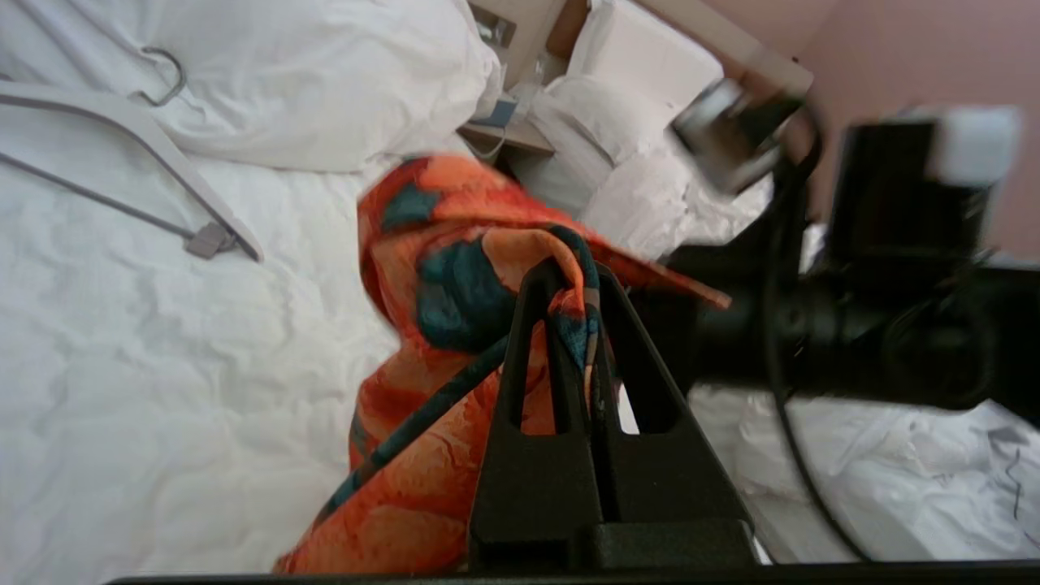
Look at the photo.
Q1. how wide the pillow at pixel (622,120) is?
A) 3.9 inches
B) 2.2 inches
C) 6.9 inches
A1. C

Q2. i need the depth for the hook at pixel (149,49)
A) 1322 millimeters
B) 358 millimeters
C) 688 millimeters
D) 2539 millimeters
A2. C

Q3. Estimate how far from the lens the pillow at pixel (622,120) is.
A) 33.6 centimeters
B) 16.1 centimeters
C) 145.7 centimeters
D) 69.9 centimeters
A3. C

